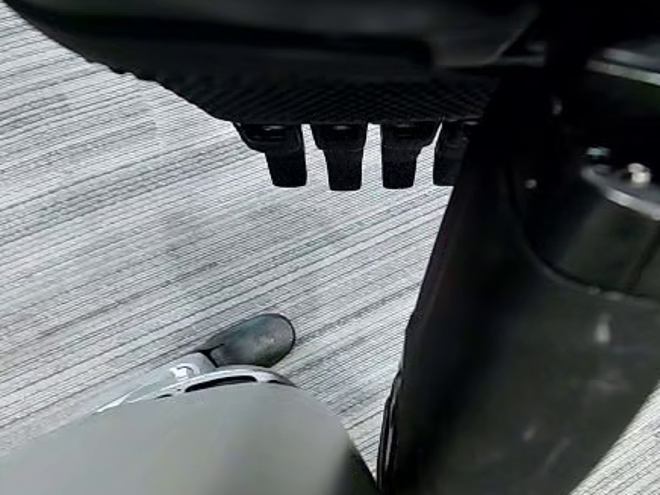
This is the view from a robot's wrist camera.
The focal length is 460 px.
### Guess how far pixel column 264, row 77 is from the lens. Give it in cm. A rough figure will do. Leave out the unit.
7

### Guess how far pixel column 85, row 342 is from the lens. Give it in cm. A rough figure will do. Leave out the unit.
59

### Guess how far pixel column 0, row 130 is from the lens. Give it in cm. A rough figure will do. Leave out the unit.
62

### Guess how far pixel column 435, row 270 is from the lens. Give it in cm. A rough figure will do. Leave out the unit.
7

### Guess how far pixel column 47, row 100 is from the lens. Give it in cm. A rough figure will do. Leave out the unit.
63

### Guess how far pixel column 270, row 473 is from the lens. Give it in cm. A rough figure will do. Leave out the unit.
12

